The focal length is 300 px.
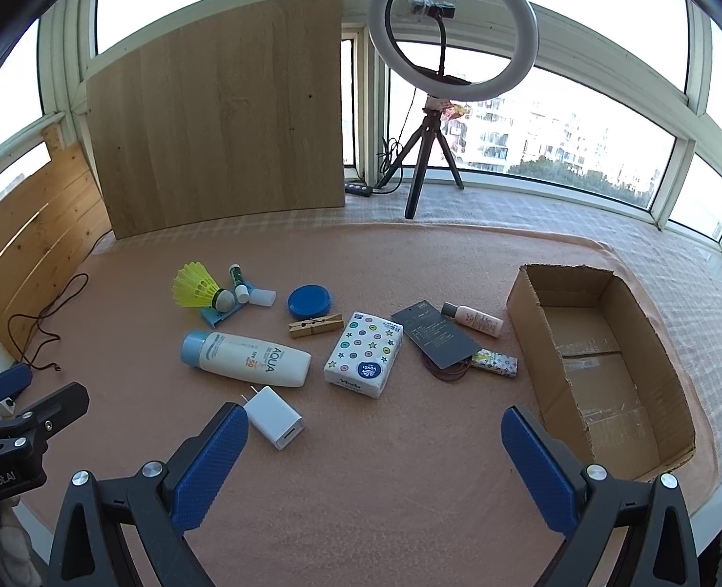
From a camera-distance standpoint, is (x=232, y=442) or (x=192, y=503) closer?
(x=192, y=503)

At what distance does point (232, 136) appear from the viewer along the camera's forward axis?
441 mm

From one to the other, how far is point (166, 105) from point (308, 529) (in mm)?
650

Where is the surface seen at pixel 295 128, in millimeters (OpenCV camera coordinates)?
(-111, -277, 442)

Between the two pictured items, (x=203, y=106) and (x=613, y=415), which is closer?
(x=613, y=415)

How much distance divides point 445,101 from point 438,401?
0.433 metres

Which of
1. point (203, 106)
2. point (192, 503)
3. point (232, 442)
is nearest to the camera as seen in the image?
point (192, 503)

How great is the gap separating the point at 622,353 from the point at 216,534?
1.596ft

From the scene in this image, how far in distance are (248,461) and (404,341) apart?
0.646 feet

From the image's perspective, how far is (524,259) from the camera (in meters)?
0.416

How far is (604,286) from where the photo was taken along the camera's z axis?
0.312m

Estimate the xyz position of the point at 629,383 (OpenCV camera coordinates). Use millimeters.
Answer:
(324, 100, 244)

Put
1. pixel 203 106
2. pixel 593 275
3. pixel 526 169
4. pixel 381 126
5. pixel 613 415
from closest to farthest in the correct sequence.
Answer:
pixel 613 415, pixel 593 275, pixel 203 106, pixel 381 126, pixel 526 169

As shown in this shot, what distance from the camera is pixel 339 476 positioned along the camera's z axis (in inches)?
8.46

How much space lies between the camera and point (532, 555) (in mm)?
145

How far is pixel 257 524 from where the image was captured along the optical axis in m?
0.181

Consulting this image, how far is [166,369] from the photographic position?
0.955 feet

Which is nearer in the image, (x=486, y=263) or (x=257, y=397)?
(x=257, y=397)

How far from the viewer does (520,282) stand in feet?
0.978

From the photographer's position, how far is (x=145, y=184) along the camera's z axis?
470 mm

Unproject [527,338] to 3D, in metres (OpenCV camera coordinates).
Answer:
(0.175, 0.044, 0.281)

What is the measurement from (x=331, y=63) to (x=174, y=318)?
0.445m

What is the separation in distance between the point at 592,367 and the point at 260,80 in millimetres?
626
